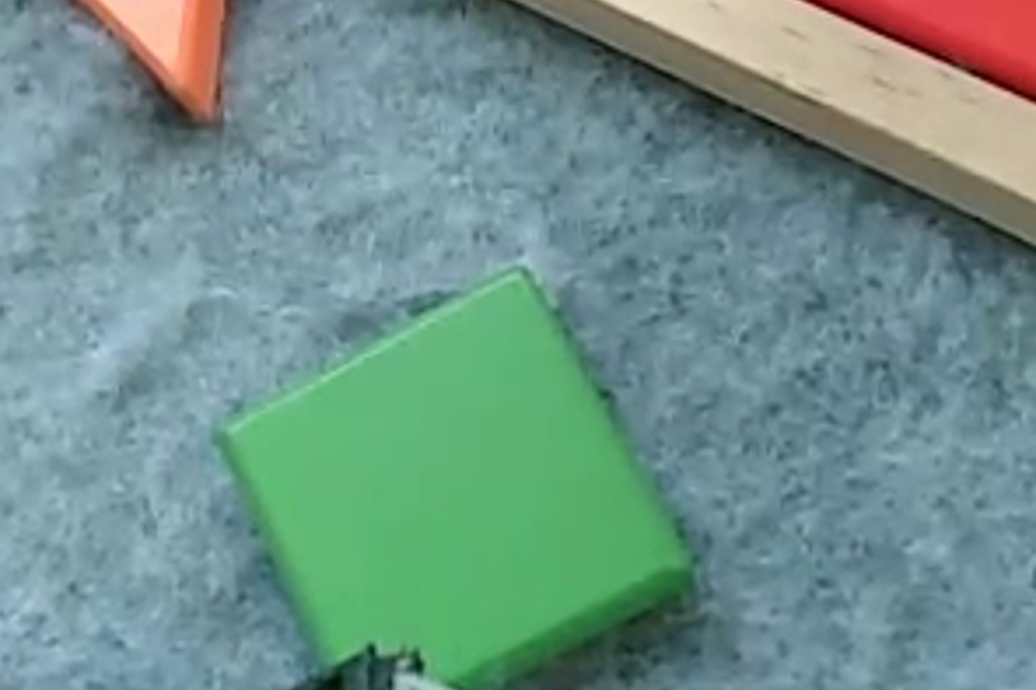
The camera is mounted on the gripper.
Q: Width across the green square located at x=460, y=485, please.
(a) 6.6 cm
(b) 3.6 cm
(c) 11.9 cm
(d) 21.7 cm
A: (b) 3.6 cm
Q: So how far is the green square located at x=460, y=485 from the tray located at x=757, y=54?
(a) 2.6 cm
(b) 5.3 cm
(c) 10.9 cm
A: (b) 5.3 cm
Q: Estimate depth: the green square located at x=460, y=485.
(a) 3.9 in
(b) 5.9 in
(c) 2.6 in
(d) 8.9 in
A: (b) 5.9 in
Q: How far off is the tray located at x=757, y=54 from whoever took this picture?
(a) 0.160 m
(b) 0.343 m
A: (a) 0.160 m
